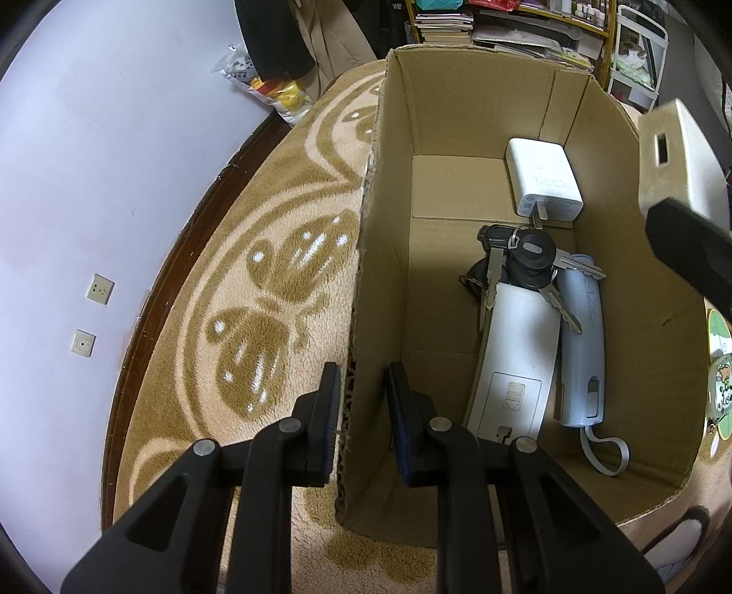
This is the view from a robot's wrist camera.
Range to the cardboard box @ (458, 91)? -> It's about 15.3 cm away.
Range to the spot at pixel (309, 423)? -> It's about 8.1 cm away.
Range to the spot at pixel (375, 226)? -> It's about 10.0 cm away.
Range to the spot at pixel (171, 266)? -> It's about 87.2 cm away.
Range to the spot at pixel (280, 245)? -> It's about 25.6 cm away.
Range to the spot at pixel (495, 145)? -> It's about 19.5 cm away.
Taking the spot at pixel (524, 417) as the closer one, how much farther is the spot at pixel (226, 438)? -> 6.4 cm farther.
